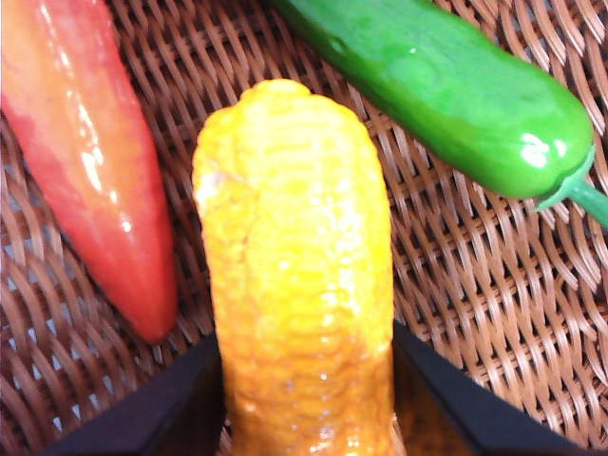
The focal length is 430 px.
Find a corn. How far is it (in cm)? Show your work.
Pixel: (294, 275)
Edges: (210, 277), (392, 263)
Apparent size = √((392 − 210)² + (277 − 263)²) = 183 px
Real size ≈ 3.9 cm
Depth = focal length × real size / apparent size = 430 × 3.9 / 183 = 9.2 cm
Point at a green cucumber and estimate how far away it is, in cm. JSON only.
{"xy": [446, 85], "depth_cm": 11.1}
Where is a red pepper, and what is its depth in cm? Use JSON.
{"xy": [85, 162], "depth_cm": 10.9}
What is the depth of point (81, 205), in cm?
11.2
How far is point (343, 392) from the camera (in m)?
0.09
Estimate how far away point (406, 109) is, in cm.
11.7
